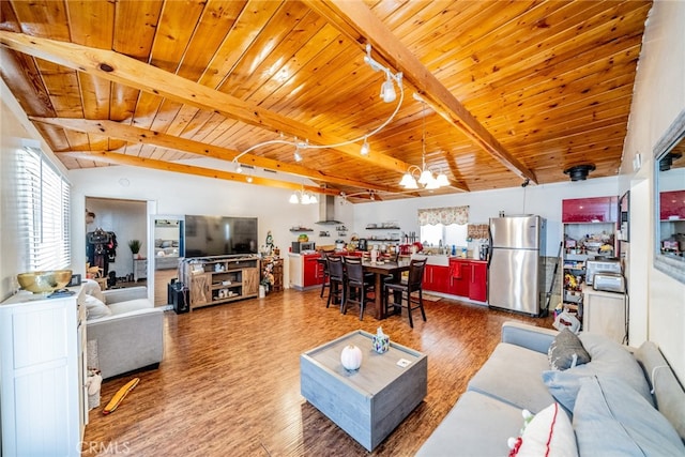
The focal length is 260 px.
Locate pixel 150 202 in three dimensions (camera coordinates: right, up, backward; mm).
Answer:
(-3564, 477, -4766)

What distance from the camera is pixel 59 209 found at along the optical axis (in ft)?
10.4

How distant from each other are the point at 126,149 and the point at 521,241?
646 centimetres

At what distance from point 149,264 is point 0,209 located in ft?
11.7

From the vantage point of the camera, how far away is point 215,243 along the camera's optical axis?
5.21 metres

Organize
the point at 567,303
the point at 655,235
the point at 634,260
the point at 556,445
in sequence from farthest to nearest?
1. the point at 567,303
2. the point at 634,260
3. the point at 655,235
4. the point at 556,445

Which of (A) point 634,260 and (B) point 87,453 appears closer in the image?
(B) point 87,453

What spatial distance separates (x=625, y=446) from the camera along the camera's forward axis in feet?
2.47

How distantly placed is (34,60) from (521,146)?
4756 mm

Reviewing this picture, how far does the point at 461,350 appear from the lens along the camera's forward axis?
10.2 feet

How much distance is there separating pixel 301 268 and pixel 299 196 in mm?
1763

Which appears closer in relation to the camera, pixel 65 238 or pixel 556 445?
pixel 556 445

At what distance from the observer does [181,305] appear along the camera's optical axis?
4.57 m

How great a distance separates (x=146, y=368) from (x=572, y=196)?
22.0 feet

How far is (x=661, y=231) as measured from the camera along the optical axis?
1362 millimetres

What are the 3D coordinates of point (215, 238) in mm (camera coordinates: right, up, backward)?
(-2574, -196, -5215)

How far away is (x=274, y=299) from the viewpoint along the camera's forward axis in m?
5.51

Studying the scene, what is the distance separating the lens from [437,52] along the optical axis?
1980 millimetres

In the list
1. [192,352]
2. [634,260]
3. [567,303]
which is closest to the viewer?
[634,260]

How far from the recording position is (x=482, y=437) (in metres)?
1.23

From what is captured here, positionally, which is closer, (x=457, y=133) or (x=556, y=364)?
(x=556, y=364)

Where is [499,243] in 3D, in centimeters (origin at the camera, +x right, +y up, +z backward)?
(291, -28, -476)

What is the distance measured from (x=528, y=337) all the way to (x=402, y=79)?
233 cm
